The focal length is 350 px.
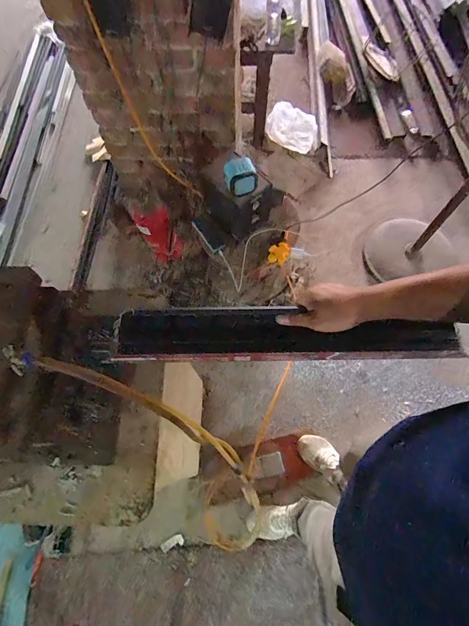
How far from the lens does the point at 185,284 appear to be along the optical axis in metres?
1.606

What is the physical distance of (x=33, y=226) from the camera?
200.6 centimetres

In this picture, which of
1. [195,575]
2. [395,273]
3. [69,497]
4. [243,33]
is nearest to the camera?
[69,497]

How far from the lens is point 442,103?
2214mm

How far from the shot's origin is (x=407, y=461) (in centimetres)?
50.8

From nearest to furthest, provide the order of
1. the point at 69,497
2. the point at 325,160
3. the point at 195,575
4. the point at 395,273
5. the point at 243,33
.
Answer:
the point at 69,497 < the point at 195,575 < the point at 243,33 < the point at 395,273 < the point at 325,160

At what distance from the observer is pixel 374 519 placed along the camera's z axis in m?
0.498

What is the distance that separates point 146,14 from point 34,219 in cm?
144.3

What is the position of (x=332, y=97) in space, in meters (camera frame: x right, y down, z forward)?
(0.632, -1.385, 2.233)

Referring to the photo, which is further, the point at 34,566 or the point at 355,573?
the point at 34,566

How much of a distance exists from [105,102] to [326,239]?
112.3 centimetres

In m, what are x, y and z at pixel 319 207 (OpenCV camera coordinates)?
(0.469, -0.578, 1.915)

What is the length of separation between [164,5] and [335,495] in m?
1.612

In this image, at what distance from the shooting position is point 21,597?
4.267 feet

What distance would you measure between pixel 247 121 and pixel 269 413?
1.569 metres

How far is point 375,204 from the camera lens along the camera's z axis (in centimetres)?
203.5

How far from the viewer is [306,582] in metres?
1.269

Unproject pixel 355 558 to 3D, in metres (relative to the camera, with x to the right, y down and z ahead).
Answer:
(0.169, 0.344, 0.487)

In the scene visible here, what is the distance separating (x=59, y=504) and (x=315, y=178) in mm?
2015

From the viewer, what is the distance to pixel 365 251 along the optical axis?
1.776m

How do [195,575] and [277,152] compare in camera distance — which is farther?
[277,152]

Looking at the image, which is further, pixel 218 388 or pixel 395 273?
pixel 395 273

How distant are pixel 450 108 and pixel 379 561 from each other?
2.639m
